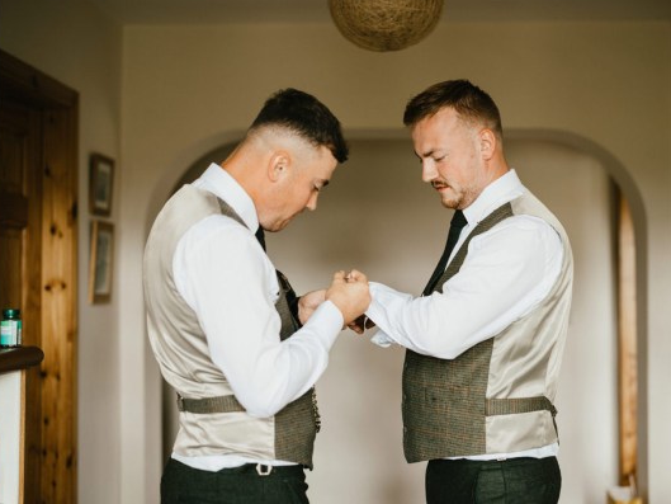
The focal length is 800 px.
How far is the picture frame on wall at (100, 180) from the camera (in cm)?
353.3
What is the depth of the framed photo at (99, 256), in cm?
352.0
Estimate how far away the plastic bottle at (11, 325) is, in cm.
162.6
